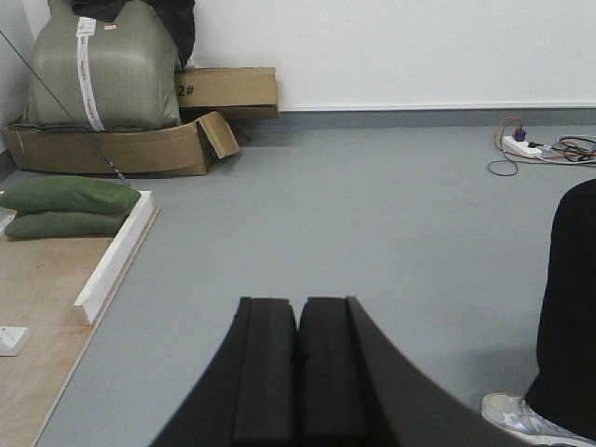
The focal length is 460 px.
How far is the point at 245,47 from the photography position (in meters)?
2.378

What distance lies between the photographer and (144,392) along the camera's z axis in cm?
115.7

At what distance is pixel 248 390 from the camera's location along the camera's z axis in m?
0.093

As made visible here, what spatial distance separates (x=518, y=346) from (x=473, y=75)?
1625 mm

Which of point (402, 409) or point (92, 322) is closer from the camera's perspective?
point (402, 409)

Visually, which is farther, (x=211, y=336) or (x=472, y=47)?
(x=472, y=47)

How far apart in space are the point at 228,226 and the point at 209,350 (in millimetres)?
613

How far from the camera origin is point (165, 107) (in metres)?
1.985

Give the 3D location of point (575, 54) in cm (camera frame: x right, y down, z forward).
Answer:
(141.2, -78.2, 236.3)

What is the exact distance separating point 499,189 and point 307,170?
2.772ft

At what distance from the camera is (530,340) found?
1.276m

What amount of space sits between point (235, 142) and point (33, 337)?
127.7 cm

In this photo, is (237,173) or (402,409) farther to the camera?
(237,173)

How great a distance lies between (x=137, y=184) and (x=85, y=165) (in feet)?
0.868

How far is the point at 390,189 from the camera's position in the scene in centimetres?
200.9

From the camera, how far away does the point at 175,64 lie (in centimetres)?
213.7

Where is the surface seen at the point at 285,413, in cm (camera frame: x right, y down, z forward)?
(-0.2, 3.9, 8.8)

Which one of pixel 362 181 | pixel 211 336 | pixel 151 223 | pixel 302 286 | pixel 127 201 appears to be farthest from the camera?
pixel 362 181

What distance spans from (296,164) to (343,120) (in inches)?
20.00

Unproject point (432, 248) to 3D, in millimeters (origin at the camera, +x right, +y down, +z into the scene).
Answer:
(479, 143, 1646)

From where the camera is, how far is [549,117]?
2.546m

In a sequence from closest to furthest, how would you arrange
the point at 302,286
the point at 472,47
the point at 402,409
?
the point at 402,409
the point at 302,286
the point at 472,47

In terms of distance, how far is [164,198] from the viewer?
6.498 feet
